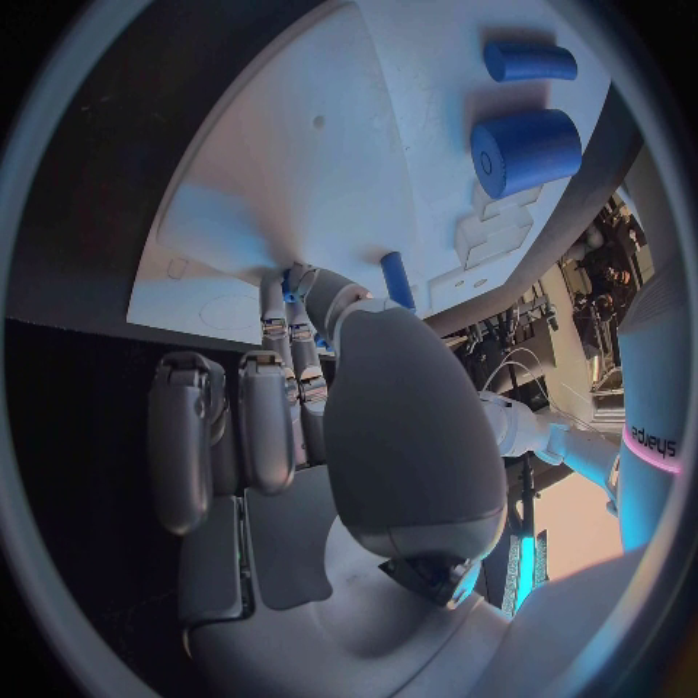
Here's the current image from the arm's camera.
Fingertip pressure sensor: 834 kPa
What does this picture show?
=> A grey robotic hand reaches toward a pale work surface holding several blue cylinders, with another robot part and cluttered equipment in the background.
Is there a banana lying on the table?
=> No, there is no banana on the table.
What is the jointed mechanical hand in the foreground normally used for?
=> Gripping and handling objects
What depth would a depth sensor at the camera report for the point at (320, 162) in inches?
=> 2.8 inches
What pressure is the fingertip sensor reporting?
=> The fingertip sensor is reporting 834 kPa.
